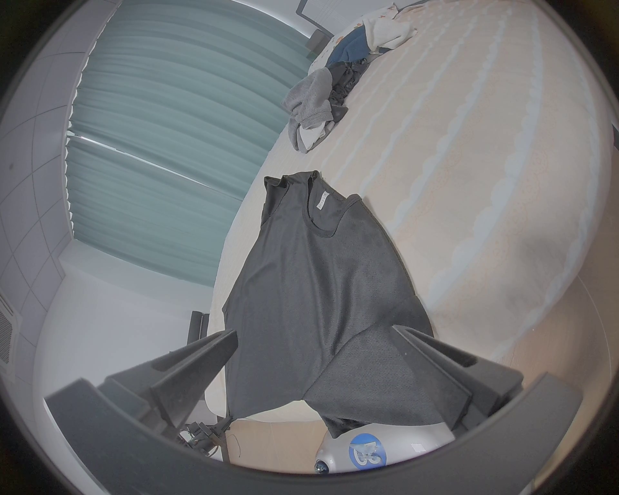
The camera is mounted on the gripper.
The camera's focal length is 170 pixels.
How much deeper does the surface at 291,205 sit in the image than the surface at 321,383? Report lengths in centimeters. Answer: 23.3
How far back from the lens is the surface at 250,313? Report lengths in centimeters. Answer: 38.5
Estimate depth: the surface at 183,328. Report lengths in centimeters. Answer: 181.8
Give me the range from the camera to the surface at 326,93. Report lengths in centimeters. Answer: 32.5
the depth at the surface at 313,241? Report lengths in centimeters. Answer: 26.0
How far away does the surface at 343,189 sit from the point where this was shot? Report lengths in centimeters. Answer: 25.0
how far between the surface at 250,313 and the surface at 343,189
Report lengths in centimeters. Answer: 35.0
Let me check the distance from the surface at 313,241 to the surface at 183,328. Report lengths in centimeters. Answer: 257.6
